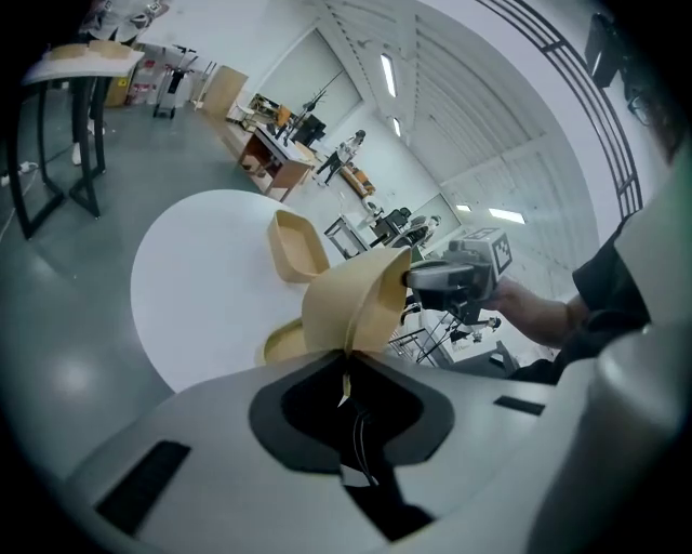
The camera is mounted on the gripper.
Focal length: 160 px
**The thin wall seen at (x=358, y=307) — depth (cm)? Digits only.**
9.9

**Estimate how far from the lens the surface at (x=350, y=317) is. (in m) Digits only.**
0.100

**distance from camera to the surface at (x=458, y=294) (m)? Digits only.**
0.235

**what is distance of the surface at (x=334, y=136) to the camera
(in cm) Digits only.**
481.3

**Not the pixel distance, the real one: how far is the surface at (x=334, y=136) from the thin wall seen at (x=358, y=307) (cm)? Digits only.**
680.4

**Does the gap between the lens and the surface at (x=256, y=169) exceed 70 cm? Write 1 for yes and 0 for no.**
1

